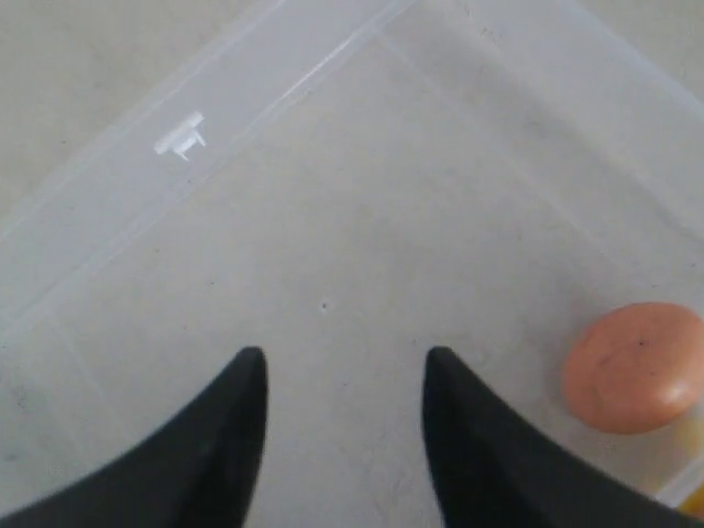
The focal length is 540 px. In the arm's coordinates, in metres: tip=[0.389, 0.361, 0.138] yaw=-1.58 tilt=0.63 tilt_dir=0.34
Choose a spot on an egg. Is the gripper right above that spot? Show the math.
Egg: at (637, 366)
Spot straight below the gripper: (412, 377)
Gap right in the picture ≈ 0.083 m
Gap up in the picture ≈ 0.006 m
Picture right, in the arm's axes = (cos(yaw), sin(yaw)) = (cos(-1.58), sin(-1.58)) = (-0.009, -1.000)
Picture up, in the arm's axes = (-sin(yaw), cos(yaw)) = (1.000, -0.009)
Move = gap right × picture right + gap up × picture up = 0.083 × (-0.009, -1.000) + 0.006 × (1.000, -0.009) = (0.005, -0.083) m
Target = tip + move = (0.389, 0.361) + (0.005, -0.083) = (0.394, 0.278) m
Length of the move = √(0.005² + (-0.083)²) = 0.083 m
Lined up (within 0.02 m)? 0.083 ≥ 0.02, so no
